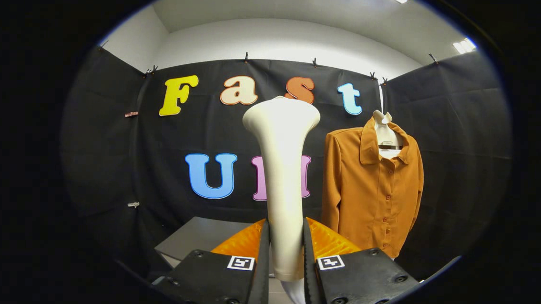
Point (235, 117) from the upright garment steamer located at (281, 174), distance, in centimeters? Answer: 86.8
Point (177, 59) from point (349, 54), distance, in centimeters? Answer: 153.9
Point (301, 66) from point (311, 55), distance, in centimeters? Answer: 19.6
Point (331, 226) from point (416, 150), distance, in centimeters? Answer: 47.4
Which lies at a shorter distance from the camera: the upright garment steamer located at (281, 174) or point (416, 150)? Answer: upright garment steamer located at (281, 174)
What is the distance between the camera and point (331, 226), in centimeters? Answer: 39.9
